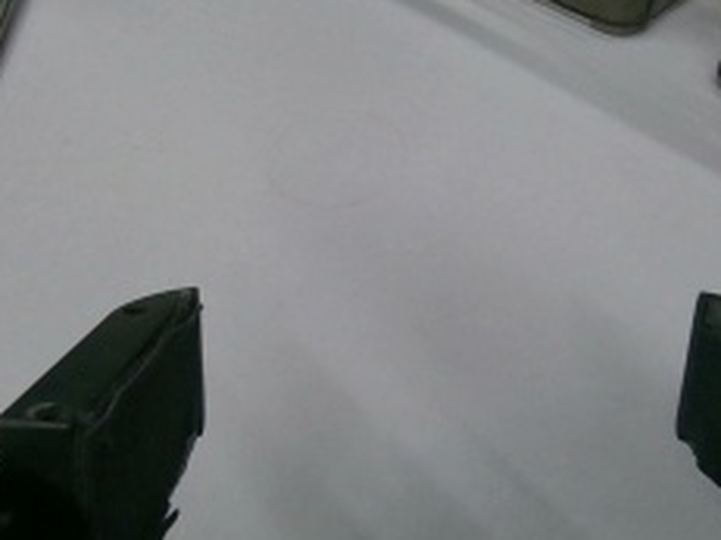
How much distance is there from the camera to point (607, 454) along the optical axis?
0.131 metres

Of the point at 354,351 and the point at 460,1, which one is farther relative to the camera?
the point at 460,1

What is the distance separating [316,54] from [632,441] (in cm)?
15.3

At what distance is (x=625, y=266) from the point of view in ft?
0.520

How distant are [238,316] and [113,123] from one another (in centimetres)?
8.8

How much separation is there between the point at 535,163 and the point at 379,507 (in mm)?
101

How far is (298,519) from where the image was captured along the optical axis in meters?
0.129

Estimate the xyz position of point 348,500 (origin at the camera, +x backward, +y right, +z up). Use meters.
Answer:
(-0.130, -0.002, -0.044)

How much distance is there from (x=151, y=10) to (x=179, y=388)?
20.2 centimetres

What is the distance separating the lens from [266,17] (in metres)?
0.238

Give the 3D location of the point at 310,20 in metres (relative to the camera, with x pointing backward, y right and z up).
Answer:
(-0.235, -0.017, 0.086)

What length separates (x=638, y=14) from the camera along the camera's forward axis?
0.684 ft

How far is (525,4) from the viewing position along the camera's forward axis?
22.9cm

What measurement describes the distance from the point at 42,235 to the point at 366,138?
0.092m

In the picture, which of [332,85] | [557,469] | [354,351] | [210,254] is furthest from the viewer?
[332,85]

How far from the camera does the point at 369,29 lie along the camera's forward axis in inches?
8.98

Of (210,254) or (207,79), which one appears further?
(207,79)

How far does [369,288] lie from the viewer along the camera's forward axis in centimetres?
16.2

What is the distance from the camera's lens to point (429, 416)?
140 mm

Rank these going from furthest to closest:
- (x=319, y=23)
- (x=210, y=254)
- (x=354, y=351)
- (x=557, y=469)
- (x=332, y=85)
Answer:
(x=319, y=23) → (x=332, y=85) → (x=210, y=254) → (x=354, y=351) → (x=557, y=469)

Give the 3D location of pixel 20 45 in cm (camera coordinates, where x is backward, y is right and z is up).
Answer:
(-24.1, -12.0, 7.9)

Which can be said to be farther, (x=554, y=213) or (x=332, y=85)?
(x=332, y=85)

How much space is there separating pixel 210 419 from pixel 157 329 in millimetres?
68
